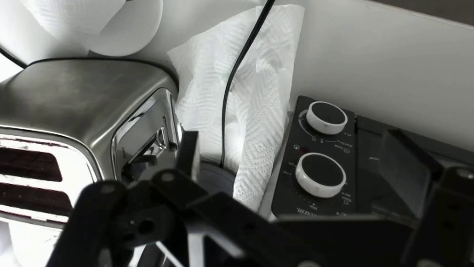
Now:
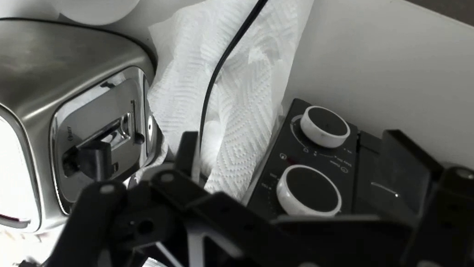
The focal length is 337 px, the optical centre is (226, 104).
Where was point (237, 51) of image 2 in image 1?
[245, 62]
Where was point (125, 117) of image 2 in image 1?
[160, 131]
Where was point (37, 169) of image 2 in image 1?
hidden
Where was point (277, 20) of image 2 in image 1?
[276, 35]
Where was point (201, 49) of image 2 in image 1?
[214, 65]
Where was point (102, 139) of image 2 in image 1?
[145, 153]
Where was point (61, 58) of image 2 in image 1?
[104, 91]
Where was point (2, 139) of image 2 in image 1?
[75, 164]
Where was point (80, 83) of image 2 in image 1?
[124, 110]
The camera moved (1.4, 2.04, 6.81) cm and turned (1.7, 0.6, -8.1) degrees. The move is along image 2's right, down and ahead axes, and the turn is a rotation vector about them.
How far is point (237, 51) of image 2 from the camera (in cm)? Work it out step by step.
Same point in image 1: (245, 62)
Lens distortion: small
Without the rotation = (245, 62) rotated by (-1.7, -0.6, 8.1) degrees = (246, 75)
Disparity in y = 75 - 51 = 24 px
Pixels from centre = 75 - 104 = -29 px
Depth = (focal length * move down - pixels from centre * move ahead) / disparity = (337 * 2.04 - (-29) * 6.81) / 24 = (687.48 - (-197.49)) / 24 = 884.97 / 24 = 36.9 cm
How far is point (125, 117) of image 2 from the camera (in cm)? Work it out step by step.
Same point in image 1: (160, 131)
Lens distortion: small
Without the rotation = (160, 131) rotated by (-1.7, -0.6, 8.1) degrees = (152, 131)
Disparity in x = 152 - 125 = 27 px
Pixels from centre = 152 - 226 = -74 px
Depth = (focal length * move right - pixels from centre * move ahead) / disparity = (337 * 1.4 - (-74) * 6.81) / 27 = (471.8 - (-503.94)) / 27 = 975.74 / 27 = 36.1 cm
